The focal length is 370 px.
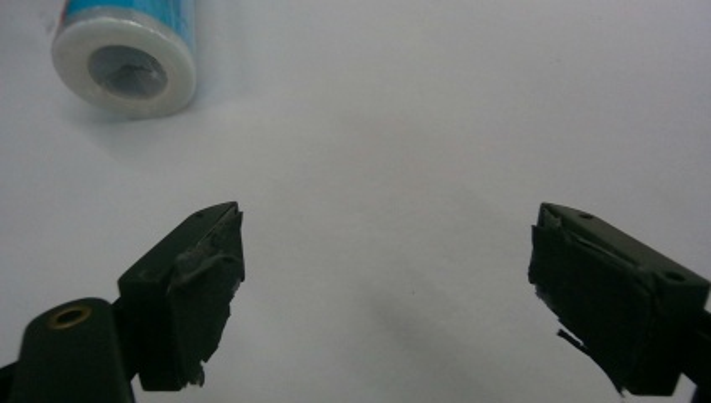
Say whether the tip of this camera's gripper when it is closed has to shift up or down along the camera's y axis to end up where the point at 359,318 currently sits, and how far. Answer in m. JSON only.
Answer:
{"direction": "down", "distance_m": 0.044}

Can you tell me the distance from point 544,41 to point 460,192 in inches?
5.56

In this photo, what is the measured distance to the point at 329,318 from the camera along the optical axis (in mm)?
158

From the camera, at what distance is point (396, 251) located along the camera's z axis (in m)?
0.172

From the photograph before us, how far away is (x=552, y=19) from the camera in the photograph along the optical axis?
25.8cm

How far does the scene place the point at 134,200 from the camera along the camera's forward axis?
0.602 feet

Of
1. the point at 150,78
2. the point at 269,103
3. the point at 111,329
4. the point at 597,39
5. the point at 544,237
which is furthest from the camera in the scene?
the point at 597,39

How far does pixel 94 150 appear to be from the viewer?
19.8 cm

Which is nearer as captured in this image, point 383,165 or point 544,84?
point 383,165

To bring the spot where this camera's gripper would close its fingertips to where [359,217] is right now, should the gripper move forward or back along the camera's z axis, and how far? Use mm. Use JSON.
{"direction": "forward", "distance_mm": 68}

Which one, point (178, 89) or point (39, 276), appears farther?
point (178, 89)

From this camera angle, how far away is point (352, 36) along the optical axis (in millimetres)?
246

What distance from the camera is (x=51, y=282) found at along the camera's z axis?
164mm

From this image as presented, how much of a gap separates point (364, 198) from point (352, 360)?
0.076 metres

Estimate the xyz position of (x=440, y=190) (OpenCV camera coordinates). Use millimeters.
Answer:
(44, -5, 189)

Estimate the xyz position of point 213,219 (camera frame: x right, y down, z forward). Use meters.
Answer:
(-0.033, 0.004, 0.085)

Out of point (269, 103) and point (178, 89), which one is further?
point (269, 103)

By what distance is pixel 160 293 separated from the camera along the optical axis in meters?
0.063

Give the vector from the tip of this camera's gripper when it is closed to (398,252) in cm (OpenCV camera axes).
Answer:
(1.2, 1.8, 6.0)

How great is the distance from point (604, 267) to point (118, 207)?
0.201 metres

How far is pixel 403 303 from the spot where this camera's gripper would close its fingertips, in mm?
63

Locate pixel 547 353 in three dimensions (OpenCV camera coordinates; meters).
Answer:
(0.081, 0.064, 0.152)

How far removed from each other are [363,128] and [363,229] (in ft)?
0.204

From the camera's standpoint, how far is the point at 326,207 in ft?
0.601

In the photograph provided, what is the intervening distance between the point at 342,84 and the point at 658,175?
0.182 meters

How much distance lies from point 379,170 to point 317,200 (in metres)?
0.037

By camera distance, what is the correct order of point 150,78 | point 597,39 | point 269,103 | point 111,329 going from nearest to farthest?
point 111,329, point 150,78, point 269,103, point 597,39
